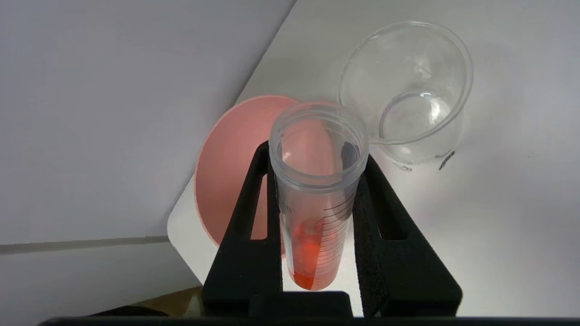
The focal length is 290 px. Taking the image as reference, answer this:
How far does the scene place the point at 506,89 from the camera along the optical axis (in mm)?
243

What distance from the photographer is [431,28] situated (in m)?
0.18

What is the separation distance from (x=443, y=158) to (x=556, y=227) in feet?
0.30

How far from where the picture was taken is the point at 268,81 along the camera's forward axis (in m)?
0.36

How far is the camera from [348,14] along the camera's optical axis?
328 millimetres

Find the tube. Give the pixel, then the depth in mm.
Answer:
(317, 217), 108 mm

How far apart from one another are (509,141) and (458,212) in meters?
0.07

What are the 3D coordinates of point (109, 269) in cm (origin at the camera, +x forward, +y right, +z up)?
(41.0, -25.1, -15.4)

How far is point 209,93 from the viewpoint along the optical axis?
0.35 metres

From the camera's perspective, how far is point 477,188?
9.54 inches

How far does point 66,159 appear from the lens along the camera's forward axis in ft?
0.89

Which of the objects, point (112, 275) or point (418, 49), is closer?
point (418, 49)

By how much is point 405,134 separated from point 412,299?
0.23m

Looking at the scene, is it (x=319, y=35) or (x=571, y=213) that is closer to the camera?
(x=571, y=213)

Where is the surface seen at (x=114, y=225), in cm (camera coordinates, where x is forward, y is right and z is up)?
(35.1, -20.9, -7.8)

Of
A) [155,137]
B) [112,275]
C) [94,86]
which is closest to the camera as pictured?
[94,86]

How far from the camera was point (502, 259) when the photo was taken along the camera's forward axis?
226 millimetres

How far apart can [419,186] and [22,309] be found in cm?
50.2
